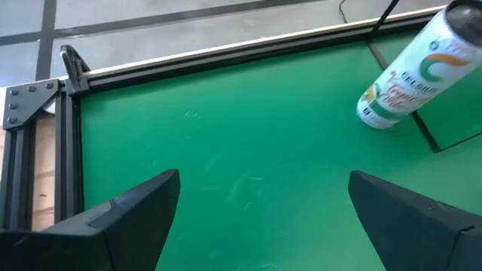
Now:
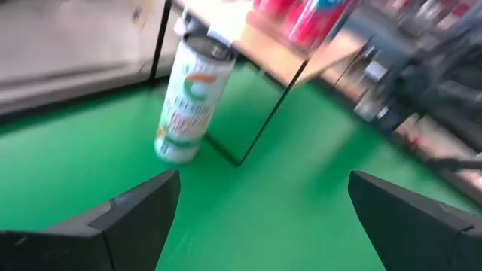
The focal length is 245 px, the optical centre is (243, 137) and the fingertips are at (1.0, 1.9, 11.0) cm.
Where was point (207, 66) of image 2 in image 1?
[465, 49]
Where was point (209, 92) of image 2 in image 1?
[449, 75]
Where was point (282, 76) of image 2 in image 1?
out of view
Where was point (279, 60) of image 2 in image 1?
out of view
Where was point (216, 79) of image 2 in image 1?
[467, 64]
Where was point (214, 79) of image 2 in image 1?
[464, 63]
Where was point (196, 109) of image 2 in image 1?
[422, 88]
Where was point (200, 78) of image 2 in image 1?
[448, 59]
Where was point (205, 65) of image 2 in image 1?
[463, 48]
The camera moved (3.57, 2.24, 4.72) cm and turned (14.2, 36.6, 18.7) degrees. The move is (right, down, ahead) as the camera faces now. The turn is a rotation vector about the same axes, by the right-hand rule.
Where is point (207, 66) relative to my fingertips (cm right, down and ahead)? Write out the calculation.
Same point in image 1: (465, 49)
Lens distortion: small
Corrected for the turn = (465, 49) rotated by (-14.2, -36.6, -18.7) degrees = (245, 100)
Parallax in x = 245 - 207 = 38 px
Pixels from centre = 245 - 243 = 2 px
Depth = (focal length · move right - pixels from centre · move ahead) / parallax = (245 · 3.57 - 2 · 4.72) / 38 = (874.65 - 9.44) / 38 = 865.21 / 38 = 22.8 cm
Right of the camera = (x - centre x) · depth / focal length = (207 - 243) · 22.8 / 245 = -3.4 cm
Down from the camera = (y - centre y) · depth / focal length = (66 - 137) · 22.8 / 245 = -6.6 cm
From the fingertips = (right, down, depth) - fingertips = (-3.4, -6.6, 22.8) - (1.0, 1.9, 11.0) = (-4.4, -8.5, 11.8) cm
Would the fingertips close on that exact spot? no
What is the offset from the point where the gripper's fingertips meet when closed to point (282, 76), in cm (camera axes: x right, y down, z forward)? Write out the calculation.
Same point in image 1: out of view, so can't triangulate
Estimated depth ≈ 27.1 cm
Right of the camera = (x - centre x) · depth / focal length = (282 - 243) · 27.1 / 245 = 4.3 cm
Down from the camera = (y - centre y) · depth / focal length = (76 - 137) · 27.1 / 245 = -6.7 cm
From the fingertips = (right, down, depth) - fingertips = (4.3, -6.7, 27.1) - (1.0, 1.9, 11.0) = (3.3, -8.6, 16.1) cm
Would the fingertips close on that exact spot? no
